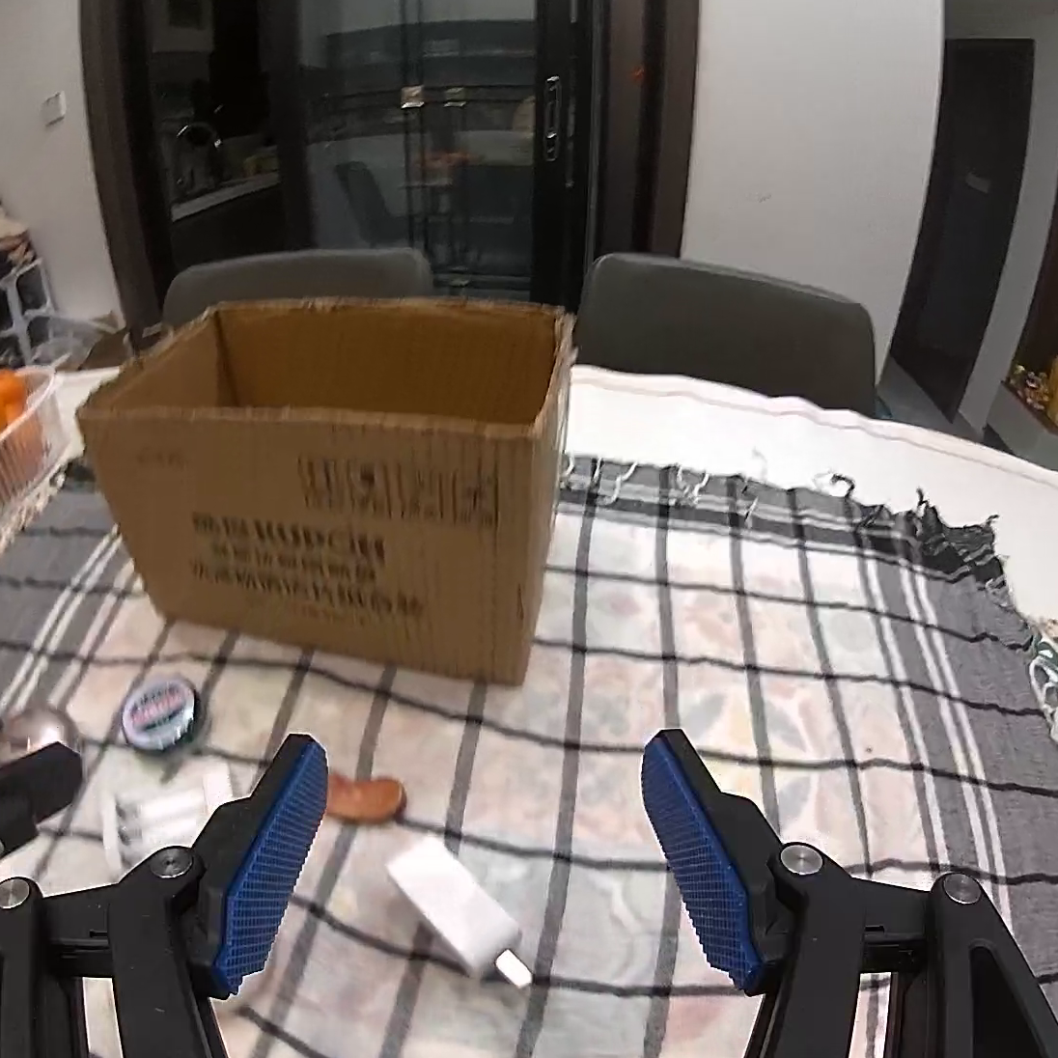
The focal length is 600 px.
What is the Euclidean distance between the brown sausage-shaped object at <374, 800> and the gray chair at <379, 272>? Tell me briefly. It comes to 0.570 m.
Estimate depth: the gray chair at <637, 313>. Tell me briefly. 0.602 m or so.
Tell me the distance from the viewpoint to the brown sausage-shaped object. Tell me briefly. Somewhere near 0.255 m.
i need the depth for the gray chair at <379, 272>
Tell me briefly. Looks like 0.595 m.
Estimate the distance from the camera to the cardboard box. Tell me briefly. Close to 0.226 m.
